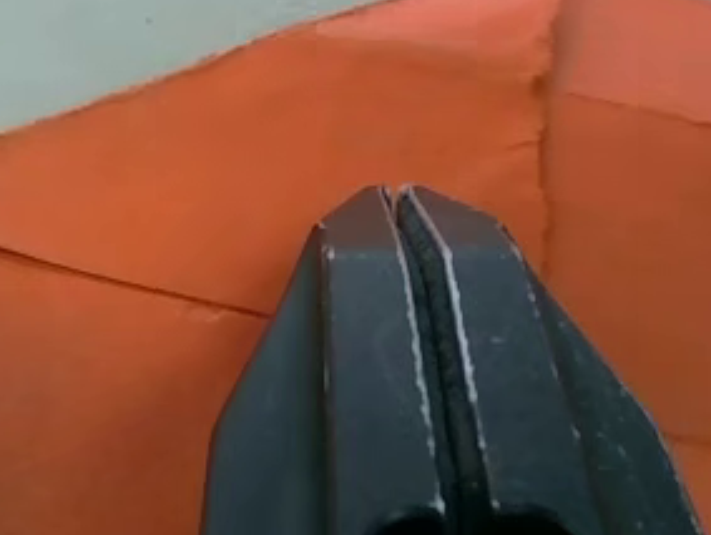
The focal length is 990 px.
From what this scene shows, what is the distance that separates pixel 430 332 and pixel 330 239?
1.1cm

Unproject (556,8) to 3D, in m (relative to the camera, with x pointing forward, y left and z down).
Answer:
(0.131, -0.027, -0.035)

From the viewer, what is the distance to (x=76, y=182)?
0.335 ft

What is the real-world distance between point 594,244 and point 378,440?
5.8cm

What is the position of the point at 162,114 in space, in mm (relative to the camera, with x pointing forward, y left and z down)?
(110, 22, -17)

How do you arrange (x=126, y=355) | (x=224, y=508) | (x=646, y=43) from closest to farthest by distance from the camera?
(x=224, y=508) → (x=126, y=355) → (x=646, y=43)

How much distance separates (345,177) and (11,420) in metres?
0.043

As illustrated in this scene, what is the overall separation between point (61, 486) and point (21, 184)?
1.27 inches

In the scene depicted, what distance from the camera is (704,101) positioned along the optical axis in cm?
12.4

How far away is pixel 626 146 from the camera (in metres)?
0.119

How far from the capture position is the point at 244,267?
3.91 inches

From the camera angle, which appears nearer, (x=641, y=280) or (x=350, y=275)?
(x=350, y=275)

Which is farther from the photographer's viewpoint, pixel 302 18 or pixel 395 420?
pixel 302 18

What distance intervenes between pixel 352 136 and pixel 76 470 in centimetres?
4.8

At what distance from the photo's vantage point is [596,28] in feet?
0.426

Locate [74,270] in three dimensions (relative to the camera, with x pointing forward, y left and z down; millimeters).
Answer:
(96, 27, 0)

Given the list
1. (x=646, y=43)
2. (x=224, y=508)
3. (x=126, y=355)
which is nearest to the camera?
(x=224, y=508)

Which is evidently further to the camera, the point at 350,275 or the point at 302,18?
the point at 302,18

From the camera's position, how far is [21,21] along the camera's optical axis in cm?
11.8

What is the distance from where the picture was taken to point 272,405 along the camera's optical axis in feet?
0.217

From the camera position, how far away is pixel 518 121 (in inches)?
4.63

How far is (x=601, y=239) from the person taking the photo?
11.3 centimetres
